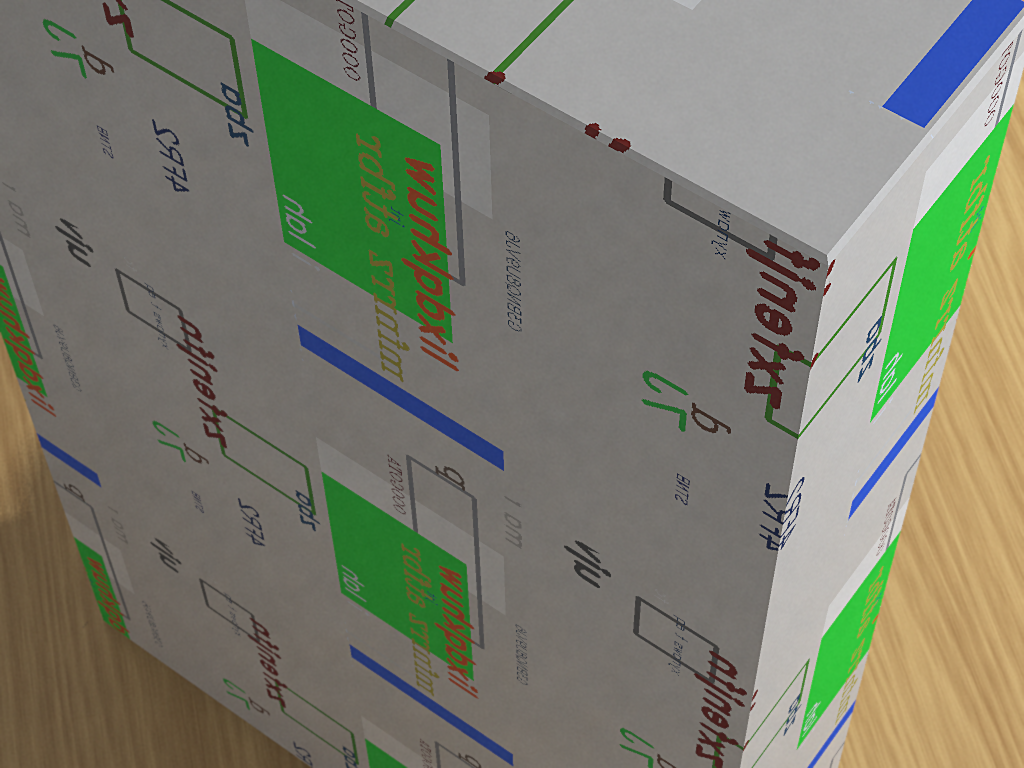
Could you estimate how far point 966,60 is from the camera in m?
0.286

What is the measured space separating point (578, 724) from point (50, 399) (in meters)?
0.145

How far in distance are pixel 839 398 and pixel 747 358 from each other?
0.022 m

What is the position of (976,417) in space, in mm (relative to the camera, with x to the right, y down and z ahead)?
(133, 10, 618)

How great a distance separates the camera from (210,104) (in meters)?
0.339

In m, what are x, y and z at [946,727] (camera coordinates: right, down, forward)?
(0.113, 0.089, 0.563)

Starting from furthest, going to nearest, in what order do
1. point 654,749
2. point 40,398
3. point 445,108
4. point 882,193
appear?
point 40,398, point 654,749, point 445,108, point 882,193

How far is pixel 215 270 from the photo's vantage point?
1.251 ft

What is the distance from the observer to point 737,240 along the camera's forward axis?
0.276 metres

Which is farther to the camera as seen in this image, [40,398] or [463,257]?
[40,398]

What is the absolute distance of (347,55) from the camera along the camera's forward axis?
30.4 cm

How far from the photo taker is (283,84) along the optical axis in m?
0.320

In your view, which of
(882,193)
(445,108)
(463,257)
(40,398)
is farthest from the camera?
(40,398)

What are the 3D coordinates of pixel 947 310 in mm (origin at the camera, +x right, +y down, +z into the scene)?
(69, -12, 341)

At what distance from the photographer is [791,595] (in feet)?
1.153

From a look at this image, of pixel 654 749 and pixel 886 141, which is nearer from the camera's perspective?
pixel 886 141

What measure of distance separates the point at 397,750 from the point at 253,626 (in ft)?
0.146

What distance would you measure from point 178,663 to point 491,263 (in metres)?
0.278

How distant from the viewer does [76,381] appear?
0.465m

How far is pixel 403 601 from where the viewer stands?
1.432 ft

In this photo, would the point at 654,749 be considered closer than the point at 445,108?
No

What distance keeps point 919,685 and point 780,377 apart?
29.8 cm
